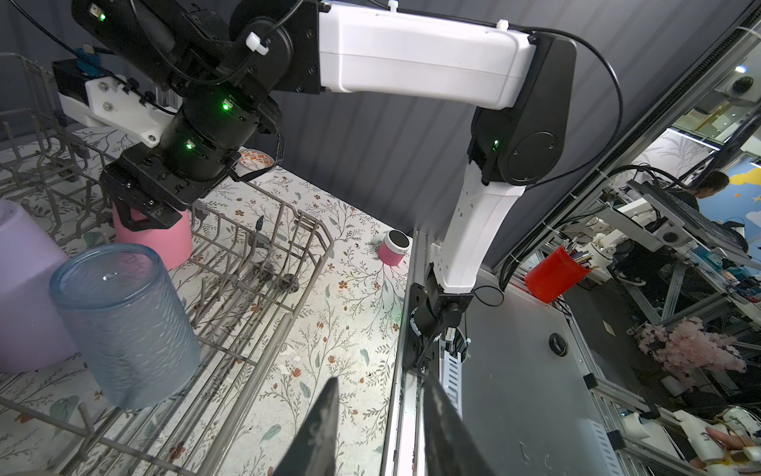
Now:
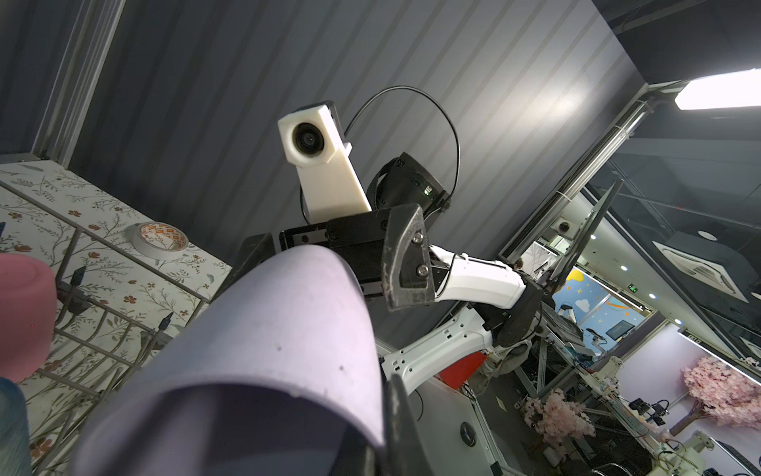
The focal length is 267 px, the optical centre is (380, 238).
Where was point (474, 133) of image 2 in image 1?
out of view
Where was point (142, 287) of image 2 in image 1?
[246, 203]
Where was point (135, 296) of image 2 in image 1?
[243, 210]
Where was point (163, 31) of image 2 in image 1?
out of view
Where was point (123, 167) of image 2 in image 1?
hidden
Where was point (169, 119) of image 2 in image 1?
hidden
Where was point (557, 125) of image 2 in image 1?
out of view
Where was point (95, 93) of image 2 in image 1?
hidden
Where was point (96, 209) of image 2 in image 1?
hidden
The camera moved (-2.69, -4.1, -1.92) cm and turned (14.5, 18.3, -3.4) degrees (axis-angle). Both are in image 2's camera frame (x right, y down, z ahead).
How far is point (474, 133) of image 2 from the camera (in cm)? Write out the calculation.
Match in image 1: out of view, so can't triangulate
Depth by eye ≈ 64.1 cm
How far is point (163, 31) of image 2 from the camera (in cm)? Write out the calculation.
Match in image 1: out of view, so can't triangulate
Depth by eye ≈ 53.2 cm
